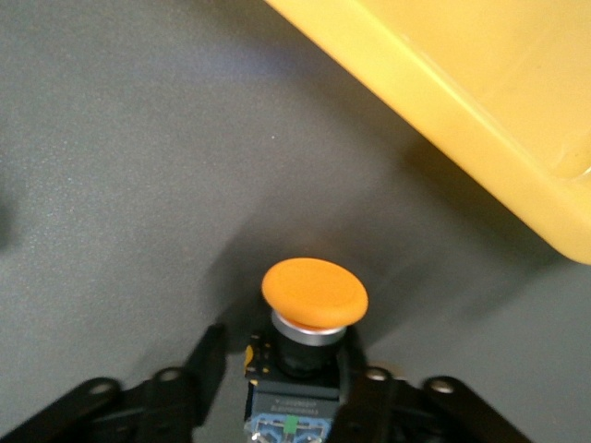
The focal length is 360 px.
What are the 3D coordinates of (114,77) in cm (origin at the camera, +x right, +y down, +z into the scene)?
(-6.3, -5.0, 12.1)

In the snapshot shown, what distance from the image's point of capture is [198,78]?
123 millimetres

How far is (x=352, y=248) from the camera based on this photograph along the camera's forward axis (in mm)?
147

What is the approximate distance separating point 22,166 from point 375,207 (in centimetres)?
13.2

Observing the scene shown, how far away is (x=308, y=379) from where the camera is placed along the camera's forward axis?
0.424 feet

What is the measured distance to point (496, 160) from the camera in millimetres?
109

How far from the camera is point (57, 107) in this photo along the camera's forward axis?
0.12 meters

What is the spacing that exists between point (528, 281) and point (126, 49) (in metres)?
0.18

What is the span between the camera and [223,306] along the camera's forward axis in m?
0.15

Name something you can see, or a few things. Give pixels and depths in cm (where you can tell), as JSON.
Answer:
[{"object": "yellow tray", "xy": [480, 93]}, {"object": "orange-yellow button", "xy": [314, 295], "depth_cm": 11.9}]

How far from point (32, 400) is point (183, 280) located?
9.2cm

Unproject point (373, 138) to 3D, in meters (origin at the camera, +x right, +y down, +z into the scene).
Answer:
(0.028, -0.031, 0.133)

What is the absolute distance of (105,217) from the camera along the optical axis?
13.6 cm

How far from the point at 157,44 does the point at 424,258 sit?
12.9 cm

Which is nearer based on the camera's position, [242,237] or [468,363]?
[242,237]

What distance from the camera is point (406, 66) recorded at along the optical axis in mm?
99

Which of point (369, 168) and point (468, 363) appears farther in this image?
point (468, 363)
